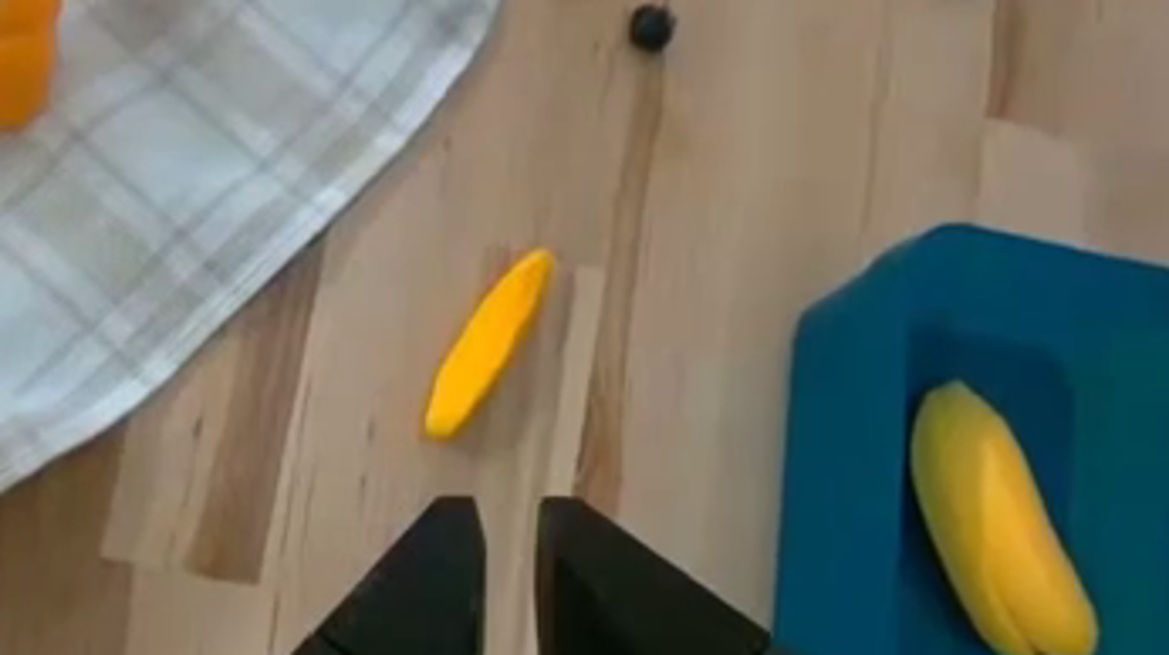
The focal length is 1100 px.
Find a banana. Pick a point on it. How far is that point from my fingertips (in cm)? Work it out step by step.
Where the fingertips would meet: pixel (527, 555), depth ≈ 11.0 cm
Banana: pixel (1001, 552), depth ≈ 32.8 cm
Ahead = object depth - fingertip depth = 32.8 - 11.0 = 21.8 cm
Right of the fingertips ≈ 16.3 cm
Down from the fingertips ≈ 3.7 cm
Straight-line distance = sqrt(ahead^2 + right^2 + down^2) = sqrt(21.8^2 + 16.3^2 + 3.7^2) = 27.5 cm
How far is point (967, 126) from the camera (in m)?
0.386
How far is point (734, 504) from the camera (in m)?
0.347
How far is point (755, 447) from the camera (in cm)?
35.1
